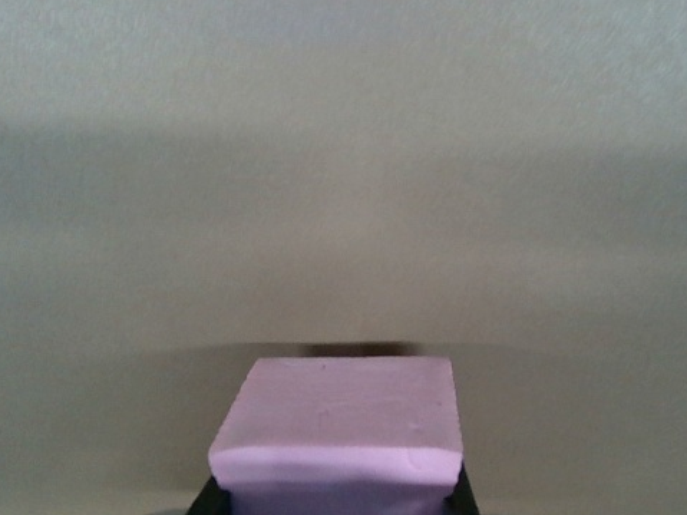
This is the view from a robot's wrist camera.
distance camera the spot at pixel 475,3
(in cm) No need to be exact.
The spot at pixel 475,3 sits 17 centimeters from the camera.
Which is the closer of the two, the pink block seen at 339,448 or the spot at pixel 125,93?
Out of the pink block seen at 339,448 and the spot at pixel 125,93, closest to the camera is the pink block seen at 339,448.
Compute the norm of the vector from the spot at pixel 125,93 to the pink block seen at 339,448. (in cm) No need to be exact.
The Euclidean distance from the spot at pixel 125,93 to the pink block seen at 339,448 measures 13 centimeters.
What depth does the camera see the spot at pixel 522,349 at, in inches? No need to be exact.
The spot at pixel 522,349 is at a depth of 8 inches.
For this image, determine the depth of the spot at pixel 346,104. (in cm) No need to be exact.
The range from the camera to the spot at pixel 346,104 is 18 centimeters.
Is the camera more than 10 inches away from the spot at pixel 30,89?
no
